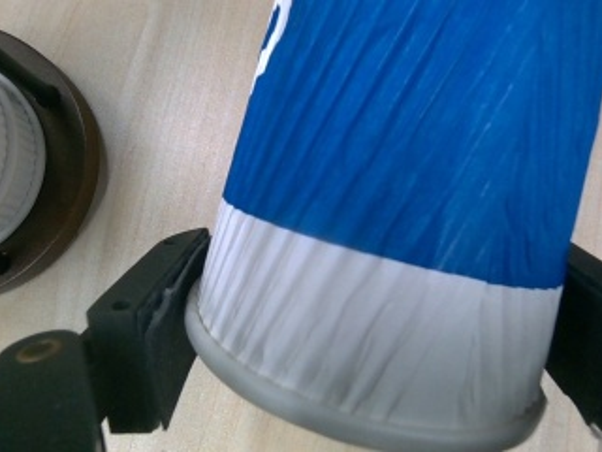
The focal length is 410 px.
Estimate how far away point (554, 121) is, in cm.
6.8
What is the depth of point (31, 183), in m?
0.144
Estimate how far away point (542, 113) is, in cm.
6.7
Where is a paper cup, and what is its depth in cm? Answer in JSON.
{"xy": [373, 306], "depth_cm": 5.8}
